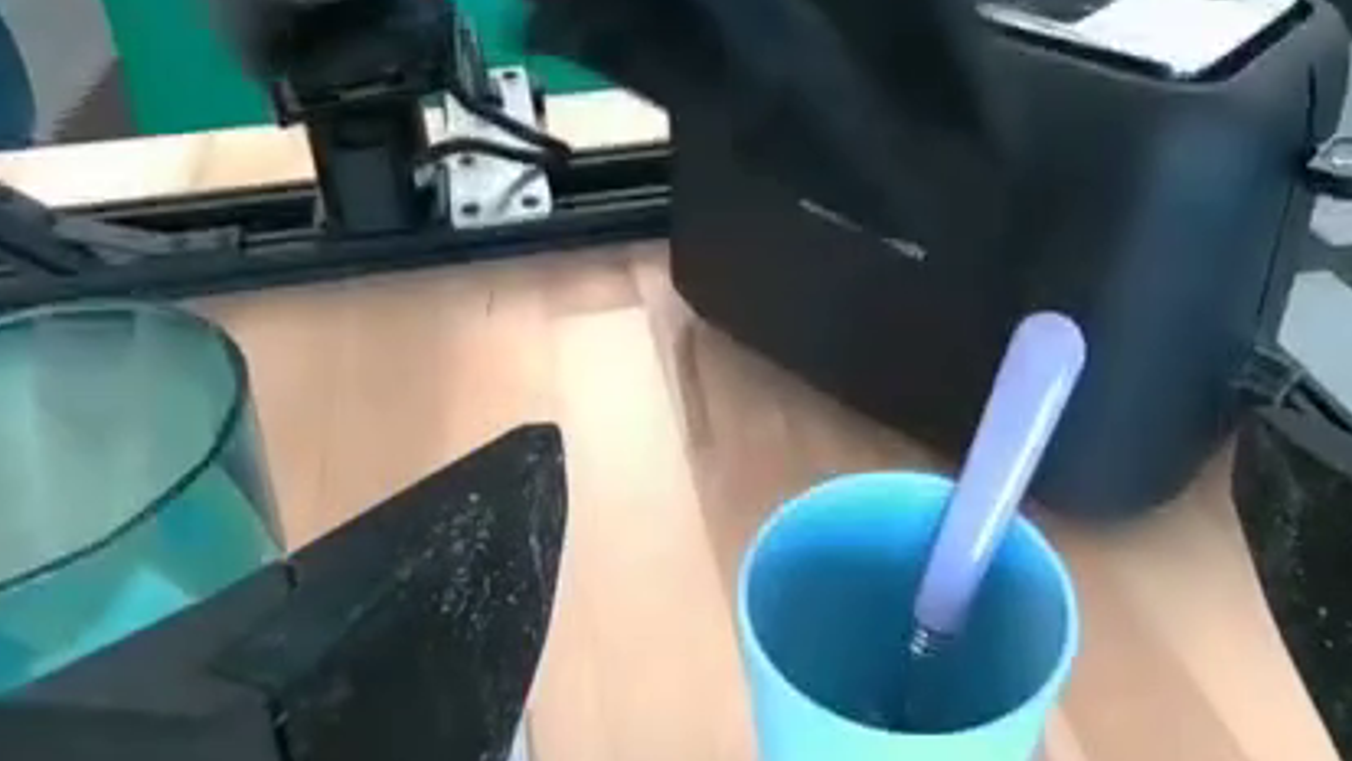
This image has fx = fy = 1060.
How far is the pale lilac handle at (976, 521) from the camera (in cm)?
28.6
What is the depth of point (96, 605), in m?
0.19
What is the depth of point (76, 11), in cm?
295.8
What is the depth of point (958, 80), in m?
0.20
